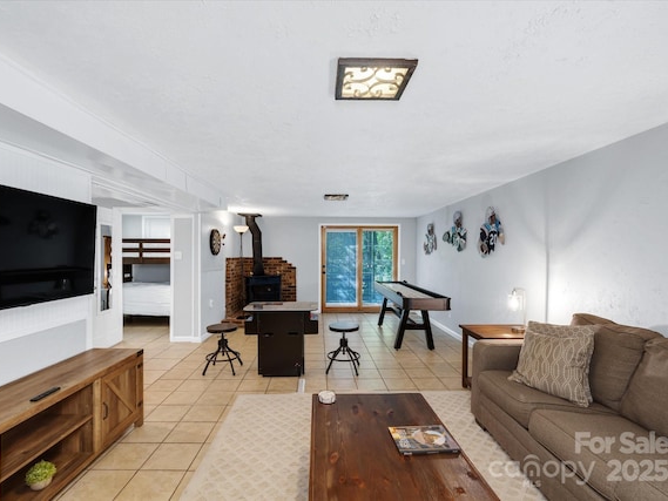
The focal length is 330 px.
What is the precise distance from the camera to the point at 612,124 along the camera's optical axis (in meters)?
2.27

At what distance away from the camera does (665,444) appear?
174cm

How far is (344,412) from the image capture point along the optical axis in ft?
7.11

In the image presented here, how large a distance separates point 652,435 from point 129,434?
11.3 feet

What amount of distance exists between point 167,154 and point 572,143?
323 cm

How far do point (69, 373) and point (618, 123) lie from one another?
13.0 feet

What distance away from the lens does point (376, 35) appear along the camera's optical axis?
1.28 meters

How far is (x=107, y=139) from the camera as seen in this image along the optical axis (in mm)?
2042

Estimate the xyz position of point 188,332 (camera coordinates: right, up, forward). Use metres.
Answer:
(-2.33, -1.31, 5.20)

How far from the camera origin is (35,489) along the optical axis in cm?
179

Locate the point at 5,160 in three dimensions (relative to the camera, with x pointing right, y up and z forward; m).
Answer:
(-1.99, 0.55, 1.92)

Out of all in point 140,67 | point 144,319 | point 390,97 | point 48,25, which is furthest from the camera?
point 144,319

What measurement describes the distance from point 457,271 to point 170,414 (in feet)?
15.0

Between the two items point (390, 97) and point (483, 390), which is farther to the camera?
point (483, 390)

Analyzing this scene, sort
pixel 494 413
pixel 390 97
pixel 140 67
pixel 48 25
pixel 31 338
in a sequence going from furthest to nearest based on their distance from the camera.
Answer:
pixel 494 413
pixel 31 338
pixel 390 97
pixel 140 67
pixel 48 25

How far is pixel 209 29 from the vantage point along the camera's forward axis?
1.22m

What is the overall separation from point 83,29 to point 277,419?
2888 millimetres

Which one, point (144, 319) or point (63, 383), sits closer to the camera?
point (63, 383)

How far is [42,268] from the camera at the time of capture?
6.78 feet

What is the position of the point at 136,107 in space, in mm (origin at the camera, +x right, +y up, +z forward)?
(-1121, 813, 1831)

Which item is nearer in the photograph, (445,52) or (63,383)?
(445,52)

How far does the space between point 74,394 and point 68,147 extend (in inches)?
63.5

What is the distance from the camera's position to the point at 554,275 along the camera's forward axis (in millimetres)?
3304
